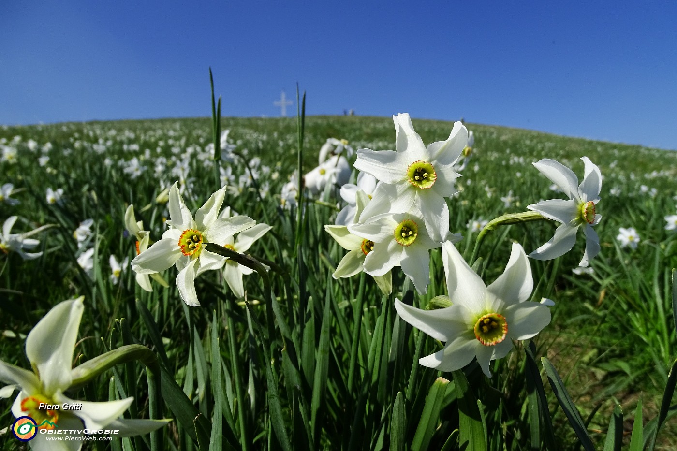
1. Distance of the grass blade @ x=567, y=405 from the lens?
Close to 20.7cm.
